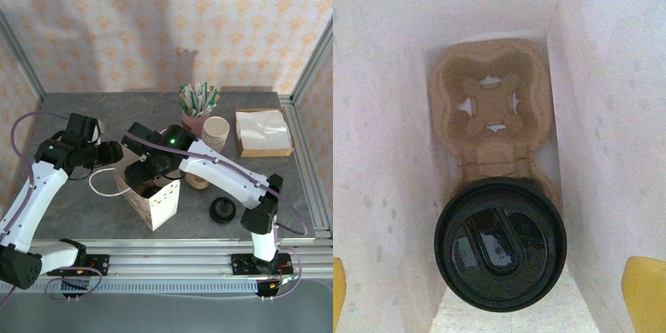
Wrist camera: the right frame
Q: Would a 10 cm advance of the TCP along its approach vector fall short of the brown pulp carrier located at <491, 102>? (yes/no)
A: Yes
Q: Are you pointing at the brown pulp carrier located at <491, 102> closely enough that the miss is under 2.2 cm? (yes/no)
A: Yes
